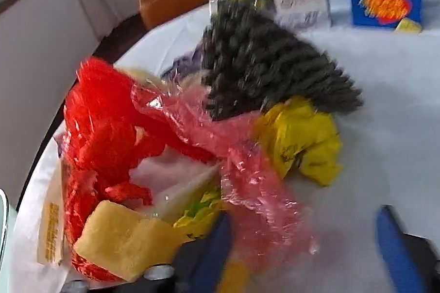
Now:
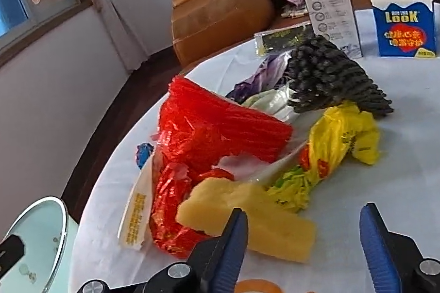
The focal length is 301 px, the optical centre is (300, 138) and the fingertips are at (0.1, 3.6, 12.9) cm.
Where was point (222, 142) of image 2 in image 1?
[138, 142]
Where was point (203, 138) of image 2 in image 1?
[107, 141]
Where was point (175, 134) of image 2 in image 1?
[75, 136]
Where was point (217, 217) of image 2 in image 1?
[115, 255]
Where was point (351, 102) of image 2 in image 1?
[302, 99]
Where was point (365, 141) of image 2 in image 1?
[318, 154]
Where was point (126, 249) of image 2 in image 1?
[48, 266]
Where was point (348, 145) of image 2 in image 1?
[291, 163]
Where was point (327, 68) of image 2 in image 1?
[253, 54]
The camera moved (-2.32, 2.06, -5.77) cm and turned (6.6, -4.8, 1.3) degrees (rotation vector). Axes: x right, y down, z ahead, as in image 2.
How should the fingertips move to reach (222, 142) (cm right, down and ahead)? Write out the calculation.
Match in image 1: (138, 142)
Lens distortion: too large to triangulate
Depth ≈ 21.4 cm
Right of the camera ≈ -5.7 cm
Down from the camera ≈ 0.3 cm
From the fingertips = (right, down, depth) - fingertips = (-5.7, 0.3, 21.4) - (0.1, 3.6, 12.9) = (-5.8, -3.3, 8.5) cm
If I closed now, would that point be between the fingertips? no
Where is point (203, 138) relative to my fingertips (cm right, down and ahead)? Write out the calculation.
Match in image 1: (107, 141)
Lens distortion: too large to triangulate
Depth ≈ 20.7 cm
Right of the camera ≈ -6.9 cm
Down from the camera ≈ 0.0 cm
From the fingertips = (right, down, depth) - fingertips = (-6.9, 0.0, 20.7) - (0.1, 3.6, 12.9) = (-7.0, -3.6, 7.8) cm
If I closed now, would that point be between the fingertips? no
